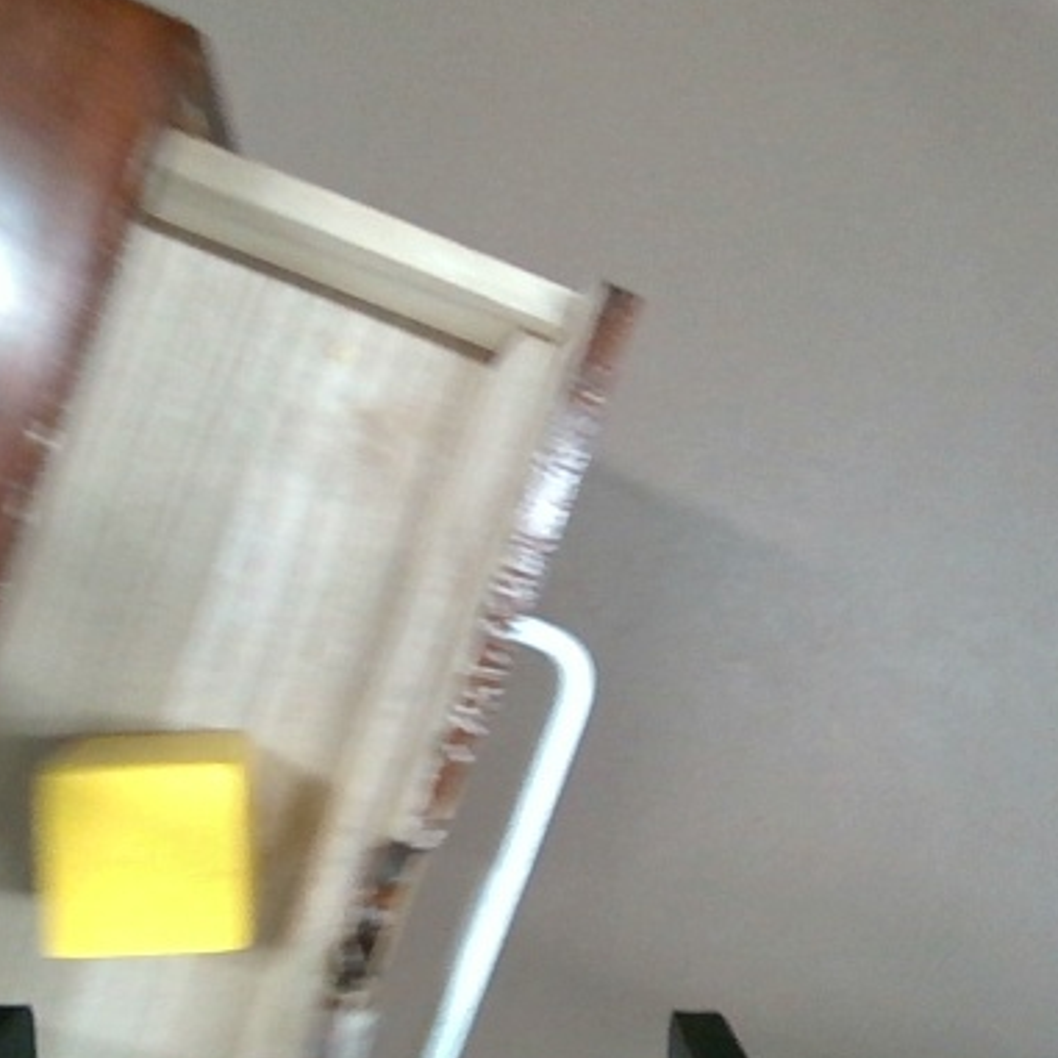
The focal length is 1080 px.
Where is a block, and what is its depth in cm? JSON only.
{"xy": [143, 815], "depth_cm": 26.8}
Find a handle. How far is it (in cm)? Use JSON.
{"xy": [506, 870], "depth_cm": 45.9}
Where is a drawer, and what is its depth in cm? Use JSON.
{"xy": [295, 509], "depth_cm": 29.5}
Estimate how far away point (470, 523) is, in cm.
28.5
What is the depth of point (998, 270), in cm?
44.7
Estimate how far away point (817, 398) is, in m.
0.45
